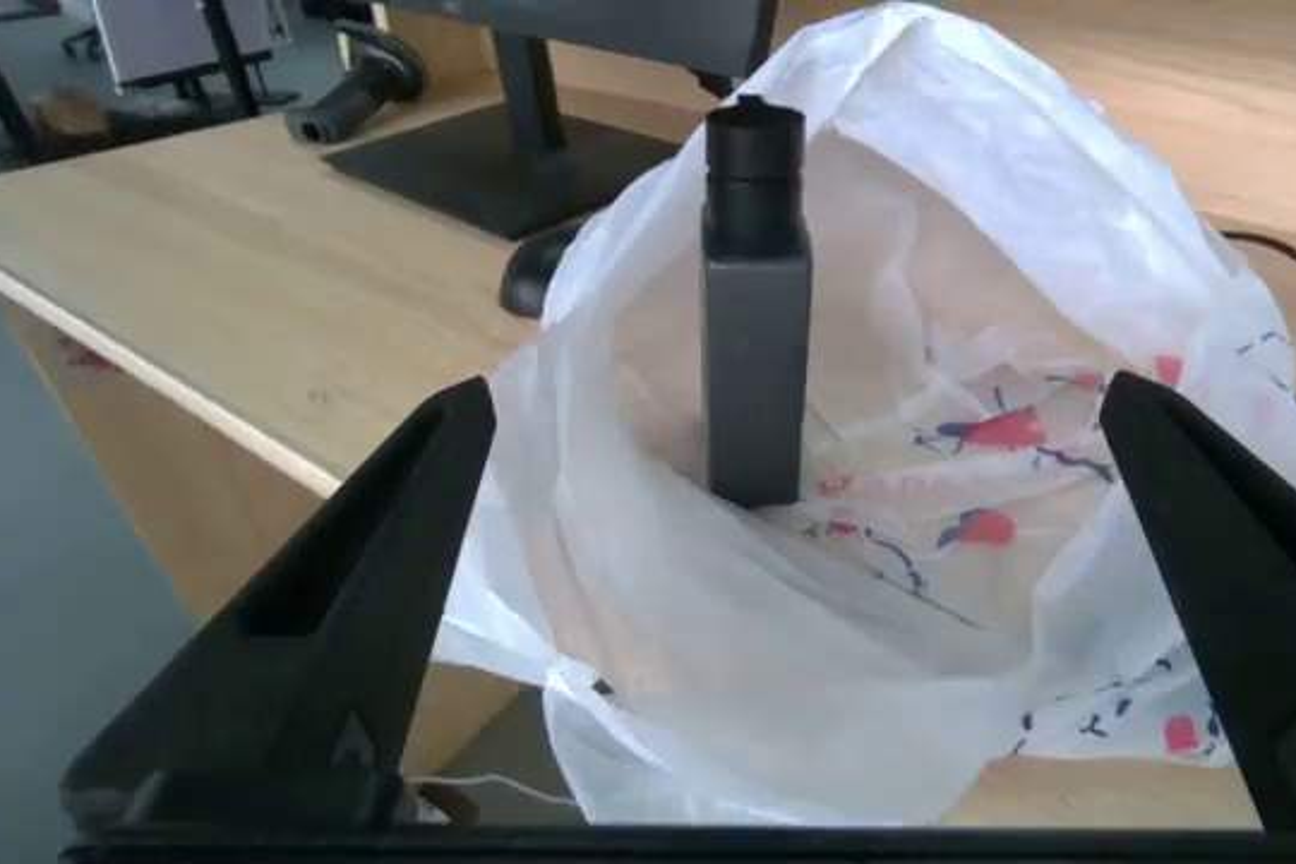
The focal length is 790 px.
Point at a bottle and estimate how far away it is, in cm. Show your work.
Position in the image: (757, 337)
Edge pixels: (755, 97), (755, 507)
Size in the image = 507 - 97 = 410 px
Actual size ≈ 13.5 cm
Depth = focal length × actual size / size in the image = 790 × 13.5 / 410 = 26.0 cm
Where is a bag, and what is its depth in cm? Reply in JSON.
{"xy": [1062, 313], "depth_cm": 32.5}
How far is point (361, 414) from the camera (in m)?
0.356
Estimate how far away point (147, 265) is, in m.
0.470
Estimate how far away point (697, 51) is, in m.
0.399
